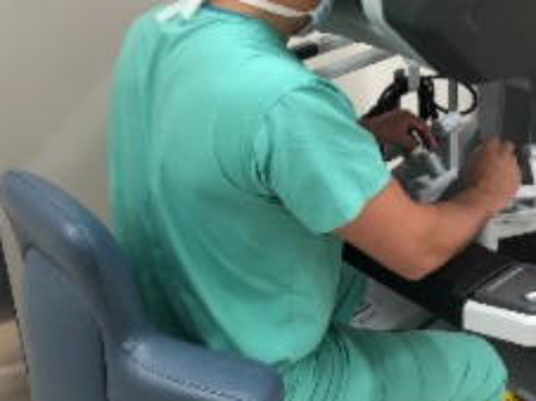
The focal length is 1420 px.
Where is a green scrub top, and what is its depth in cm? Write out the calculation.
Location: (233, 181)
Opposite edges: (195, 15), (281, 366)
Size in pixels = sqrt((281 - 195)^2 + (366 - 15)^2) = 361 px
Actual size: about 52.8 cm
Depth = focal length * actual size / size in pixels = 1420 * 52.8 / 361 = 207.7 cm
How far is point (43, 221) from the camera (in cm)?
201.7
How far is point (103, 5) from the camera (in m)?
2.771
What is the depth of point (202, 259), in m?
2.131
